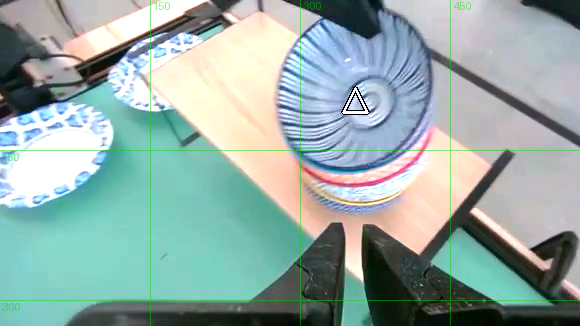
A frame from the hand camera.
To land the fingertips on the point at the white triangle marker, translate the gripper 1.6 centimeters to the right, 2.3 centimeters up and 18.8 centimeters forward.
